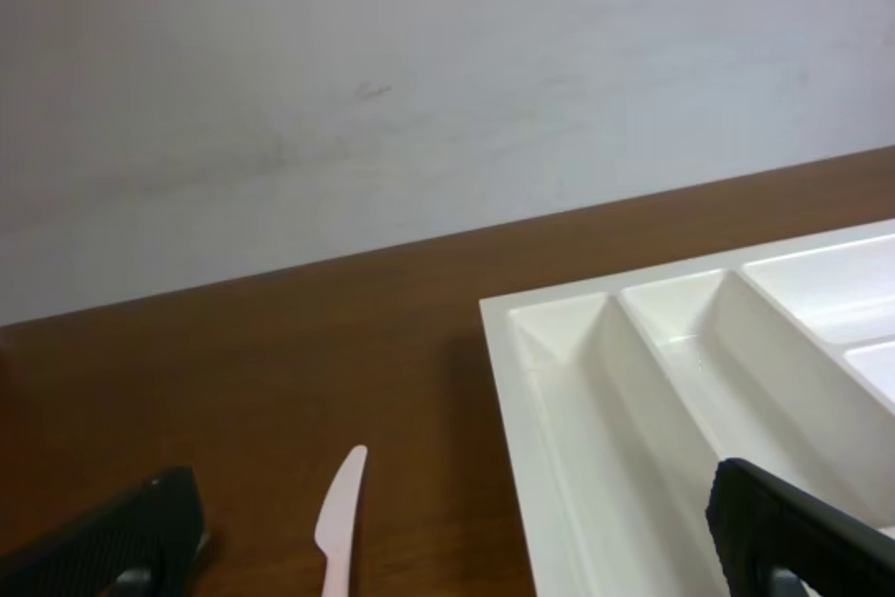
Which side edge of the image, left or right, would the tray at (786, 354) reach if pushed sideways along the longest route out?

left

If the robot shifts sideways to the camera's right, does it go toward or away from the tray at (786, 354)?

toward

